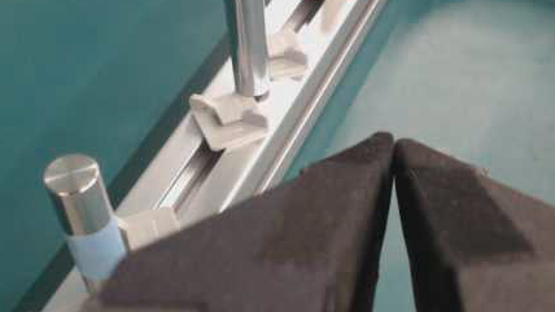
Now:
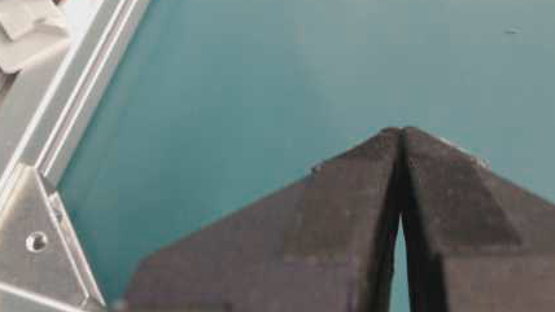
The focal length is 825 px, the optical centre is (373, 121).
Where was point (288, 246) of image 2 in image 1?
on the gripper
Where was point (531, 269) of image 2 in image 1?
on the gripper
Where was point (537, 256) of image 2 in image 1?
on the gripper
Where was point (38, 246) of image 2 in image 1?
out of view
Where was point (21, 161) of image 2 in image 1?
out of view
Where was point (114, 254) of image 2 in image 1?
out of view
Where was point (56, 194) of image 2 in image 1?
out of view
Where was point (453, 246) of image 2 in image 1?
on the gripper
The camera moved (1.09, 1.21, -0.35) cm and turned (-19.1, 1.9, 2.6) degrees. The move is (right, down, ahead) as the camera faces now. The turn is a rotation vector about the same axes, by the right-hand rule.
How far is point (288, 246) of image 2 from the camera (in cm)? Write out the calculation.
Match in image 1: it moves with the camera, so can't triangulate
Depth by eye ≈ 8.5 cm
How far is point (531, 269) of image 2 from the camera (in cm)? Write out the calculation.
Match in image 1: it moves with the camera, so can't triangulate
Depth by eye ≈ 7.8 cm
